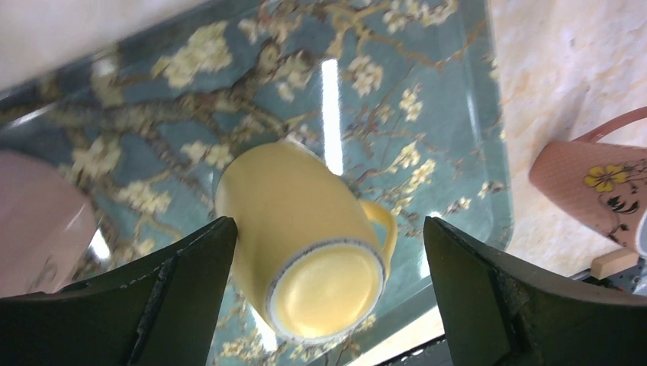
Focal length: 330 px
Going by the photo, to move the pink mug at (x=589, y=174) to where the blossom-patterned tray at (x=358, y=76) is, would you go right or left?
Left.
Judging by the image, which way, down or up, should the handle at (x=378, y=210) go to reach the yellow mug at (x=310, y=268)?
Down.
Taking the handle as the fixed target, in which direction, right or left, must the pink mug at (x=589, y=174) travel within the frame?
Left.
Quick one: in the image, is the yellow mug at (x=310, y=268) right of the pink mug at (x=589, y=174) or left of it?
Left.
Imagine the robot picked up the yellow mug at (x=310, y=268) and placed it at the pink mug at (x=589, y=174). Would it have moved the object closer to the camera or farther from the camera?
Farther.
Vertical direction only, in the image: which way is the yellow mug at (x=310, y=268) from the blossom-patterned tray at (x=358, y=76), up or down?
Down.
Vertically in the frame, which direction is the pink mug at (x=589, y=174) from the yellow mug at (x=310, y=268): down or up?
Up.
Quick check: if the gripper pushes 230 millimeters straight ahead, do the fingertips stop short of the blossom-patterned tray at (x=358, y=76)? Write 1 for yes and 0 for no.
0
